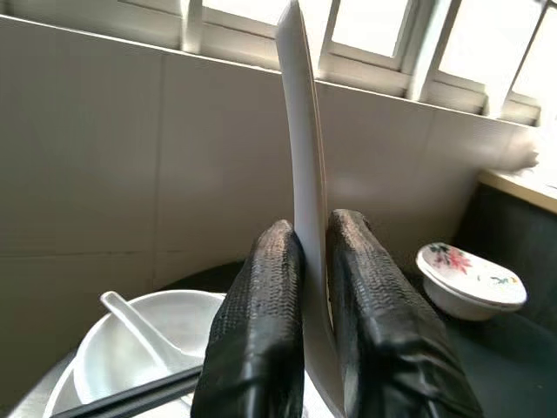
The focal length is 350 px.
measured depth of the white spoon @ 146,328	10.4 in
camera range to the surface at 158,387	7.7 in
the surface at 523,295 depth	17.1 in
depth reading for the surface at 206,19	16.0 in
